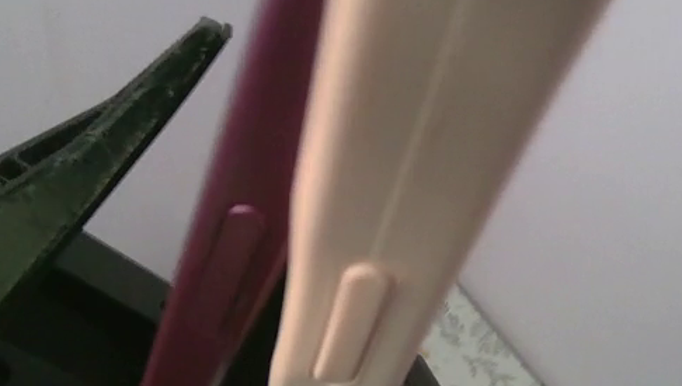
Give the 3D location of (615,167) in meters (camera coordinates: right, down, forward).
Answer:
(0.239, -0.022, 0.520)

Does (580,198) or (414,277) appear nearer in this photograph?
(414,277)

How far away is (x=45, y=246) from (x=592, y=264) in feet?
1.816

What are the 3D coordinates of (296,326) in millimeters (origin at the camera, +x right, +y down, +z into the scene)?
(-4, 13, 61)

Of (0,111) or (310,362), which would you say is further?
(0,111)

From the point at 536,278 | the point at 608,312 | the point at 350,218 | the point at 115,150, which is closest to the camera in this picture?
the point at 350,218

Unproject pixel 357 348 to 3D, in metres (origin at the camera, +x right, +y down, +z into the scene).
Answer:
(0.002, 0.016, 0.061)

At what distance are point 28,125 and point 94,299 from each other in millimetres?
562

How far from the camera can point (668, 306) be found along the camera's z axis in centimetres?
49.1

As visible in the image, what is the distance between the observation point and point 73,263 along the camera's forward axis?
0.502ft

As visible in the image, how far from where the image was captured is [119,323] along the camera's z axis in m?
0.154

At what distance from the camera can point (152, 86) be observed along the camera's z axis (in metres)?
0.106

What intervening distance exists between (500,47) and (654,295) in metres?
0.533

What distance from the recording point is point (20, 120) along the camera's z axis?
0.630 meters

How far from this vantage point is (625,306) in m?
0.537

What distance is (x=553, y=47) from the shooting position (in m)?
0.041

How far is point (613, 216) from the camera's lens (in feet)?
1.748

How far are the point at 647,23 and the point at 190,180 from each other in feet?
1.672

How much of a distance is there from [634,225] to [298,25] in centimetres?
51.5

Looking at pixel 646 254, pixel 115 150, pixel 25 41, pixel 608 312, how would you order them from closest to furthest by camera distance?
1. pixel 115 150
2. pixel 646 254
3. pixel 608 312
4. pixel 25 41

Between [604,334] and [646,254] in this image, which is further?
[604,334]

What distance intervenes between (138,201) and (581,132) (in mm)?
496

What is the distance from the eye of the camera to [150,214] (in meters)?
0.730
